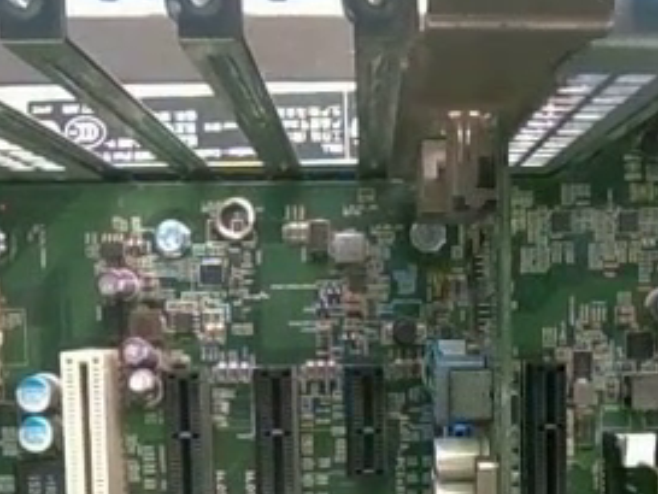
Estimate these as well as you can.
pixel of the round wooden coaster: not in view
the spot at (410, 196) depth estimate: 22.1 cm
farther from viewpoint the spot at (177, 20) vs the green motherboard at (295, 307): the green motherboard at (295, 307)
